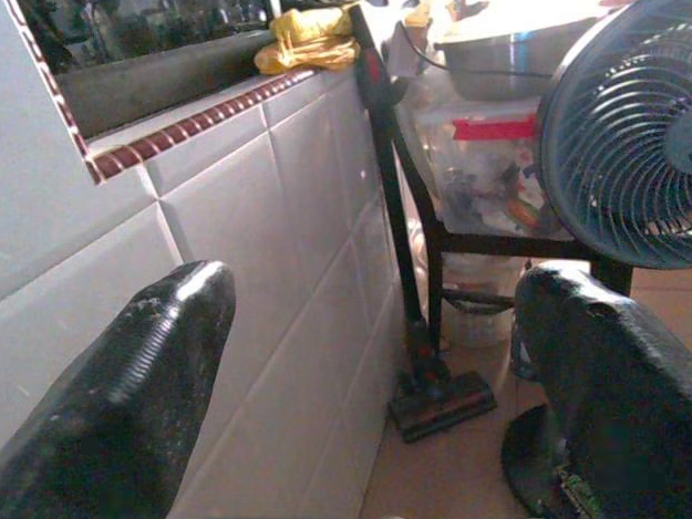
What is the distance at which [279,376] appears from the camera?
0.53 meters

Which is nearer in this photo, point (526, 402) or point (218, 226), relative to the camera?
point (218, 226)

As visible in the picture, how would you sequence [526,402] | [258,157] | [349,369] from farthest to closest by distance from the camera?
1. [526,402]
2. [349,369]
3. [258,157]

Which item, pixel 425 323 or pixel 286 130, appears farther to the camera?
pixel 425 323

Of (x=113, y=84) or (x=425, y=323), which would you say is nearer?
(x=113, y=84)

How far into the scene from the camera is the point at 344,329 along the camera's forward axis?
2.379ft

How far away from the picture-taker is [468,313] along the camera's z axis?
1.02 m

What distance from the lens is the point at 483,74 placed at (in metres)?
0.72

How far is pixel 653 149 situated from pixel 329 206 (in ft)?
1.30

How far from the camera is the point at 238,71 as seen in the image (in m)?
0.55

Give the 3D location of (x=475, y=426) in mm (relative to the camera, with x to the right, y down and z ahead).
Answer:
(264, 342, 917)

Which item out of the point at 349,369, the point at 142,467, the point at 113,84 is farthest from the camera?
the point at 349,369

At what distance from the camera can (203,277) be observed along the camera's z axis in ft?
0.29

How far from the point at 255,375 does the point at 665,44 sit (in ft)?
1.62

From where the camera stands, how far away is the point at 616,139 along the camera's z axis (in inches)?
16.44

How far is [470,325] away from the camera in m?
1.04

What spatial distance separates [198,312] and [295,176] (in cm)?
49.3

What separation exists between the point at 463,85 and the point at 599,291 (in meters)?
0.76

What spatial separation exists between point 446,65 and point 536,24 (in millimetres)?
154

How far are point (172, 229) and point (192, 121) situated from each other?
10.3 cm

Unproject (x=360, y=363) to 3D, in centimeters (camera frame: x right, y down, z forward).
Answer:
(2.5, 18.3, 79.1)

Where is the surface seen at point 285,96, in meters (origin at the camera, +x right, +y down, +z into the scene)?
(-0.073, -0.194, 0.538)

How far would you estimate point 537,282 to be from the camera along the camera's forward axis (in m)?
0.09
